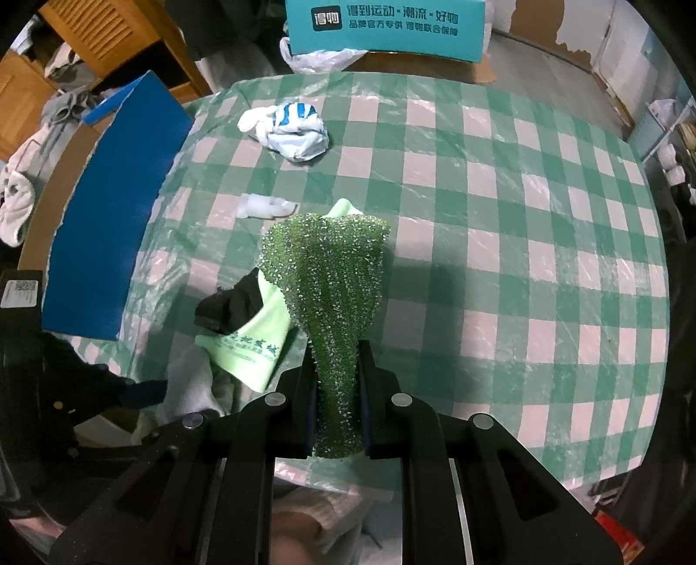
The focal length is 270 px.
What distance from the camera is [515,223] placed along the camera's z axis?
19.7 cm

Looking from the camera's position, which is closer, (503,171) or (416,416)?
(416,416)

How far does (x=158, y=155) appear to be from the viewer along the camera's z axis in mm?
250

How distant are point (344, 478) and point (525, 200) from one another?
0.275 m

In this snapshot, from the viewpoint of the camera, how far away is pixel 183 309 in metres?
0.214

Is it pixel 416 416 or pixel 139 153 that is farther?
pixel 139 153

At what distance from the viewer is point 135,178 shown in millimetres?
223

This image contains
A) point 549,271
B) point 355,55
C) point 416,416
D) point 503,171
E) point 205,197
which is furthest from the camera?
point 355,55

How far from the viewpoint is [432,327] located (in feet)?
0.622

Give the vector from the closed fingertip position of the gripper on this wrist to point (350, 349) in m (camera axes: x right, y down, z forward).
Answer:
(0.004, -0.011, -0.031)

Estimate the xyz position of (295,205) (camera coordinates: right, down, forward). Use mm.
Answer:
(-37, -68, 231)

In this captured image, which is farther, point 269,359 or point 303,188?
point 303,188

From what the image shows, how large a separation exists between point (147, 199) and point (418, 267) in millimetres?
305

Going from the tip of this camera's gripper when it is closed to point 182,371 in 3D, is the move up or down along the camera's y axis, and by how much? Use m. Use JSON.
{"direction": "down", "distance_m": 0.026}

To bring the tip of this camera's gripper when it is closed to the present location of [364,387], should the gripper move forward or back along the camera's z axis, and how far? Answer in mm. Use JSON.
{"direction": "back", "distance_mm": 46}

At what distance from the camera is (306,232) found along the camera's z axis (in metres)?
0.118

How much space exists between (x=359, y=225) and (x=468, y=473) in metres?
0.111

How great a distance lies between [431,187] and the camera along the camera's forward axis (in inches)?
8.55

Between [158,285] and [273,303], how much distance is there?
140 mm

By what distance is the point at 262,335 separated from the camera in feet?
0.560

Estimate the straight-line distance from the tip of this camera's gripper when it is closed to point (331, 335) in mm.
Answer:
35

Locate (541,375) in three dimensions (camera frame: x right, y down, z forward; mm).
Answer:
(166, 77, 161)

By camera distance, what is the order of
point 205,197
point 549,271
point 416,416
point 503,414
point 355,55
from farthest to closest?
point 355,55
point 205,197
point 549,271
point 503,414
point 416,416

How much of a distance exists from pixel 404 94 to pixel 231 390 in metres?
0.323

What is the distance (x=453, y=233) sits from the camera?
20.6 centimetres

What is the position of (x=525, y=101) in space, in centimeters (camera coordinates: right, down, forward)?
(21.3, -20.3, 19.5)
